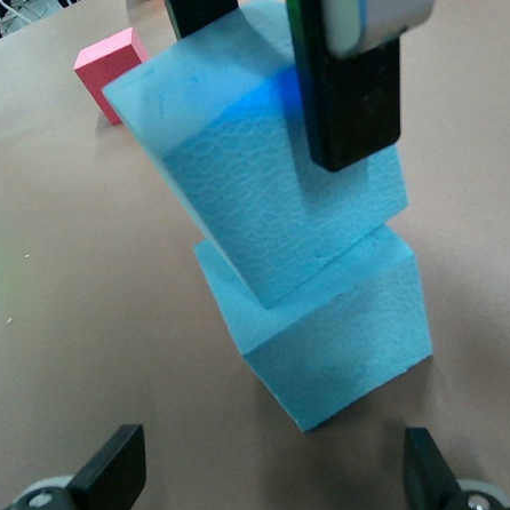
In the gripper's frame, where vertically is the block located at [347, 332] compared with the gripper's line of pointing? Tell me briefly.
Go 4.4cm up.

Is the block located at [347, 332] left or right of the gripper, and by how much? Tell me briefly.
Looks like 2.3cm right.

What's the camera's distance to the block located at [347, 332]? Tell me briefly.
Roughly 14.2cm from the viewpoint.

